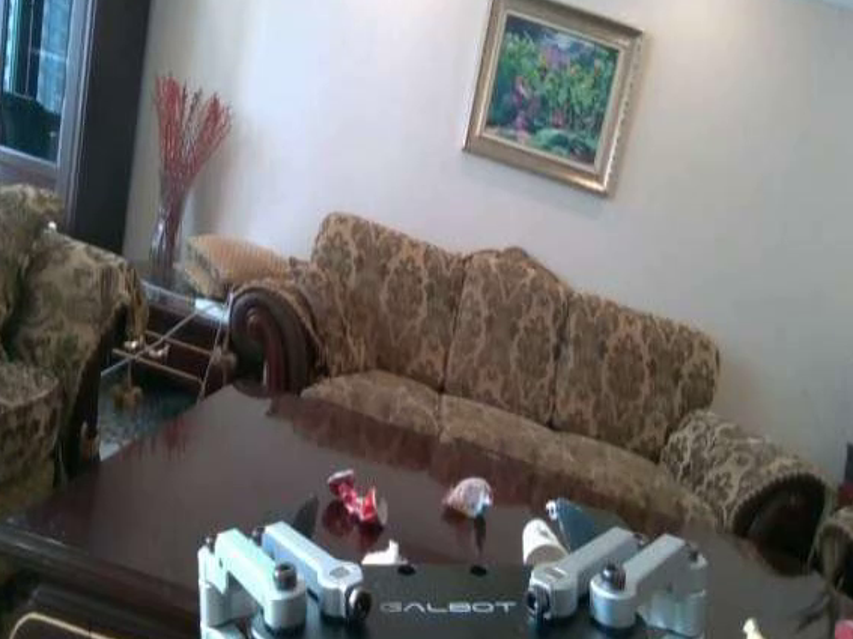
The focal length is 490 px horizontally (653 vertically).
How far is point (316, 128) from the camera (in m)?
2.704
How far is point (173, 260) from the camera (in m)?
2.643
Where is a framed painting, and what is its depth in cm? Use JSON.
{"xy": [554, 89], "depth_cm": 259.5}
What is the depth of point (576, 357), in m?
2.394
